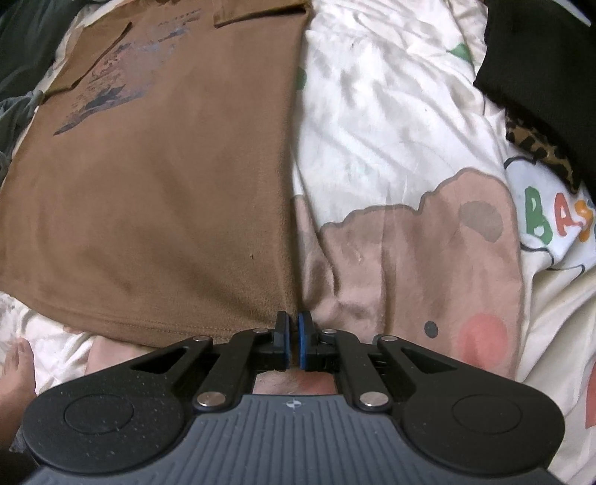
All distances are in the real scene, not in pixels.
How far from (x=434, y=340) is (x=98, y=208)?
289mm

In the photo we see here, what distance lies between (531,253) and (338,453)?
0.567 feet

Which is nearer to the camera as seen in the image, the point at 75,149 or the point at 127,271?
the point at 127,271

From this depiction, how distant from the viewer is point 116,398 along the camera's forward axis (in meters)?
0.048

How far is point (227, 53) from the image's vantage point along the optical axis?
9.40 inches

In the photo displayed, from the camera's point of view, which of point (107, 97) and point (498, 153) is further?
point (107, 97)

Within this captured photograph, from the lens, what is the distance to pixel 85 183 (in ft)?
0.742

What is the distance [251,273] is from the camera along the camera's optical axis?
16.5 centimetres

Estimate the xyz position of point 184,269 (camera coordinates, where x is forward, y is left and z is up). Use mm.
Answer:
(178, 74, -10)

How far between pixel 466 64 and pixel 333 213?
21.4 centimetres

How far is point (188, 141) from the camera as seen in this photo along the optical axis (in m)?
0.208

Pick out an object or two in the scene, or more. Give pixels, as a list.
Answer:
- leopard-pattern fabric (539, 153)

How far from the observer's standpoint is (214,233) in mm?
179

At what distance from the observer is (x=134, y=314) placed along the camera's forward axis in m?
0.177

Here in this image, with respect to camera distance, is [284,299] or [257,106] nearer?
[284,299]

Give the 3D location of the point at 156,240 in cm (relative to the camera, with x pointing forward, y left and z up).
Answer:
(18.8, 10.2, 1.0)

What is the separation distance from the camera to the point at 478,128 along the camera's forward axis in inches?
6.33

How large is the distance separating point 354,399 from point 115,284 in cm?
20.6
